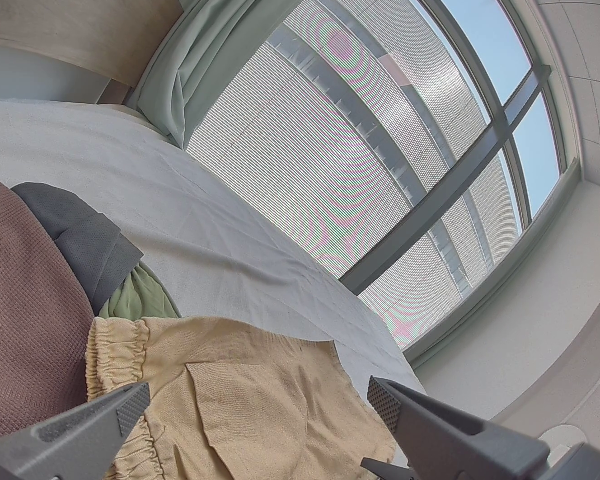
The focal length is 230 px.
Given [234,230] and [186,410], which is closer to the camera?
[186,410]

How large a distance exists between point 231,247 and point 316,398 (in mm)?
352

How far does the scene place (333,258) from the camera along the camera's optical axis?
1506 mm

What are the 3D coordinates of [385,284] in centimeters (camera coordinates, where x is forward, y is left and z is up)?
(157.6, -59.0, -29.3)

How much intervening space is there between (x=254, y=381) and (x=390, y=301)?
1.649m

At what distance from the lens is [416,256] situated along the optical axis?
1556 millimetres

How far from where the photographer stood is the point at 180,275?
299mm

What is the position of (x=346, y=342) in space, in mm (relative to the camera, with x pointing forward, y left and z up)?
(639, -141, -290)

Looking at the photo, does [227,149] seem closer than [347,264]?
Yes

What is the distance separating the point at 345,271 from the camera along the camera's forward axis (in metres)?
1.595

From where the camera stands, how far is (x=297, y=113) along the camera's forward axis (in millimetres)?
1056

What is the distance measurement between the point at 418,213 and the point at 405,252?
26.8 cm

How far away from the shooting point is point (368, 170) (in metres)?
1.308

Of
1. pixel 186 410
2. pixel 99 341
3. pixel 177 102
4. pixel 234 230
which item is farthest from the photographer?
pixel 177 102

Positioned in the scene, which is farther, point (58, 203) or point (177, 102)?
point (177, 102)

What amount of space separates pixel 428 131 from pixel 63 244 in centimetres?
167.6

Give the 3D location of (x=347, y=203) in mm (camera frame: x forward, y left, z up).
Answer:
(1356, -275, 209)

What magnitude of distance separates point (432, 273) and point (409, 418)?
1.870m

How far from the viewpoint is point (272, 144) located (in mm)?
1084

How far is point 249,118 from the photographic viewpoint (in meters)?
0.999

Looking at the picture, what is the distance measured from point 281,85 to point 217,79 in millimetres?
293

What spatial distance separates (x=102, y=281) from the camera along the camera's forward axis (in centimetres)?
14.2

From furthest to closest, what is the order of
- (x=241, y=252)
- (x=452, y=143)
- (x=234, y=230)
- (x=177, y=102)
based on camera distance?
(x=452, y=143) → (x=177, y=102) → (x=234, y=230) → (x=241, y=252)
